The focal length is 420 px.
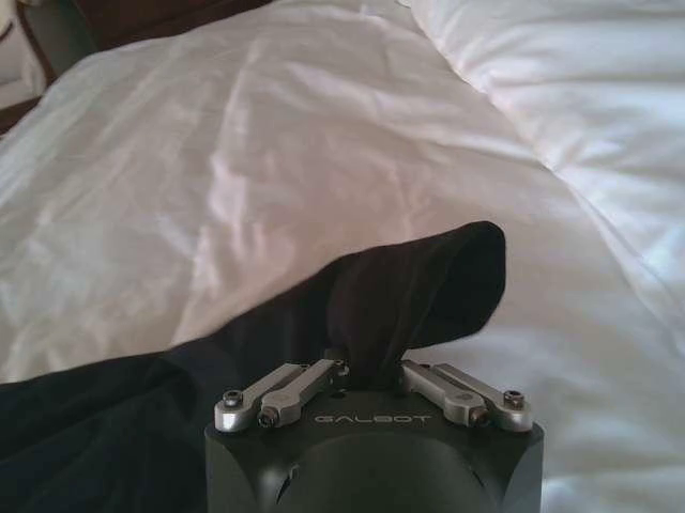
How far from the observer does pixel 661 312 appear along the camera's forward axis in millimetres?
253

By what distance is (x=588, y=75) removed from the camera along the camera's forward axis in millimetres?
340

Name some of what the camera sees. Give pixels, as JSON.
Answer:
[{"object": "black fabric", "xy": [385, 310]}]

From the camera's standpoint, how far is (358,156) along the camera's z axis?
50.5cm

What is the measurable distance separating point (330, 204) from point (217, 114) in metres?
0.377

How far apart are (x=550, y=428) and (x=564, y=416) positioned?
0.43 inches

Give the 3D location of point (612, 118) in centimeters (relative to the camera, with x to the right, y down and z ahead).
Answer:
(20.4, -10.6, 30.9)

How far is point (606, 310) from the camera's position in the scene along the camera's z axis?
26.9 centimetres

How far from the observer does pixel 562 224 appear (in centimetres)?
33.6

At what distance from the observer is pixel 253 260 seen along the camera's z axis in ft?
1.392

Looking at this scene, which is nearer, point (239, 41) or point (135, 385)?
point (135, 385)

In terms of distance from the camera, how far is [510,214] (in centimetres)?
36.3

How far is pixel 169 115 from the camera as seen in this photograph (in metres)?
0.780

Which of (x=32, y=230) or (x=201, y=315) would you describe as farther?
(x=32, y=230)

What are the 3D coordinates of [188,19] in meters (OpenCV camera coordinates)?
(-0.931, -1.504, 2.587)

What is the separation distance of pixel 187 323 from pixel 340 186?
0.217 meters

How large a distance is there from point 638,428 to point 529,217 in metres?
0.185

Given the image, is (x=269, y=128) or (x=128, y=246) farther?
(x=269, y=128)
